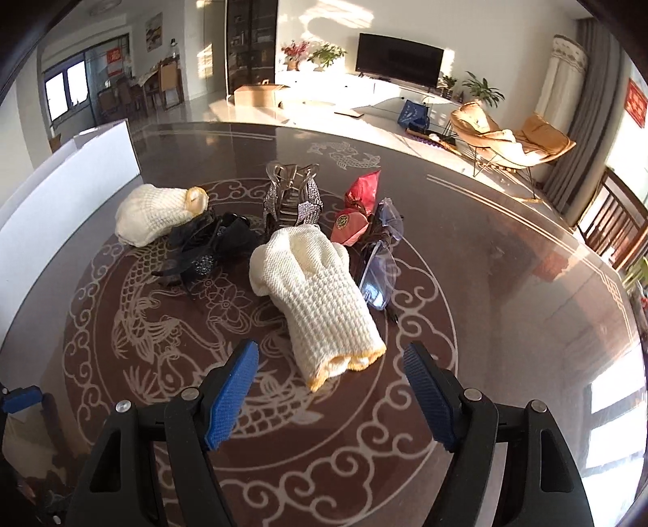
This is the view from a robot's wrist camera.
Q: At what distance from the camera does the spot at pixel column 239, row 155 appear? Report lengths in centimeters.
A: 31.4 centimeters or so.
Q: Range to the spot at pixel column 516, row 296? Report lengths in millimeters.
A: That's 191 millimeters.
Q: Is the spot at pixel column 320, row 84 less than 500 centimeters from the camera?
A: yes
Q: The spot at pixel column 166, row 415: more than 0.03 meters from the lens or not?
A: yes
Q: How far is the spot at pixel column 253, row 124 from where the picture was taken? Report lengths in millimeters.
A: Looks like 408 millimeters.
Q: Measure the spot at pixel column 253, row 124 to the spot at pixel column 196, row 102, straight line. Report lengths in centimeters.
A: roughly 406.5 centimeters
